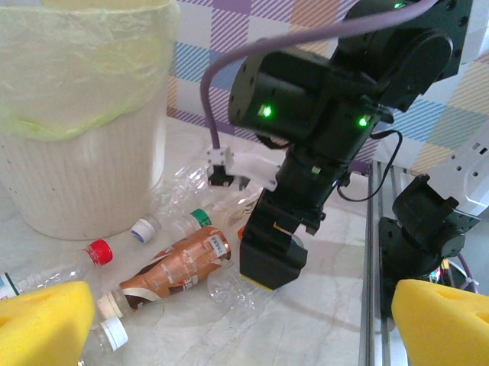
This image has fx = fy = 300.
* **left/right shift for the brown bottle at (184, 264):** 0.066 m to the left.
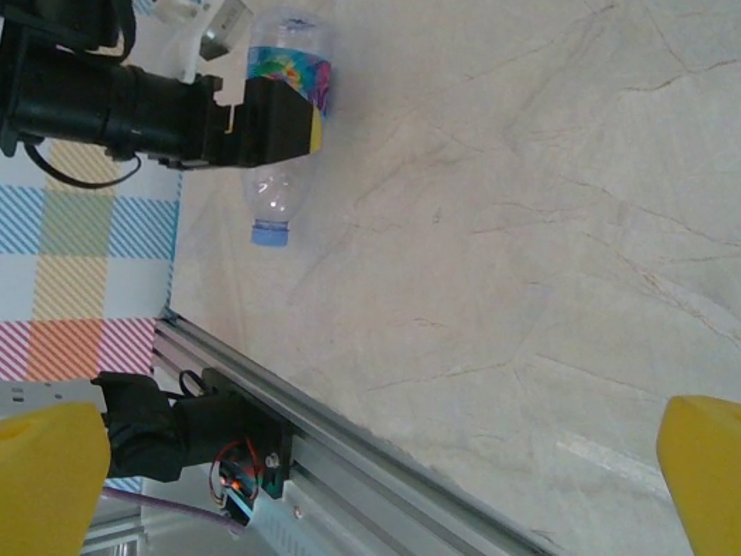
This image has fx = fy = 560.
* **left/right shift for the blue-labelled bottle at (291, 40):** 0.070 m to the left.
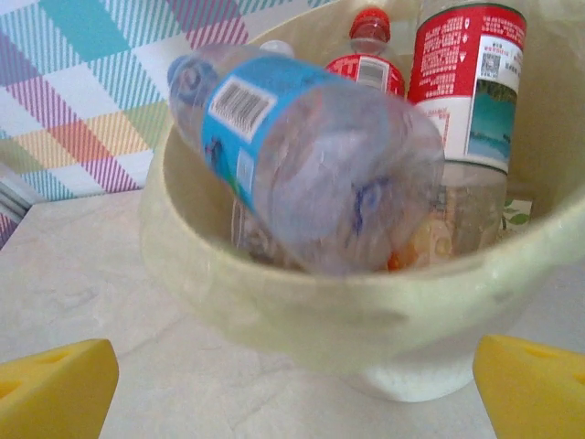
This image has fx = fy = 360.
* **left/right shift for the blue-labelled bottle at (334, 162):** 0.013 m to the right.
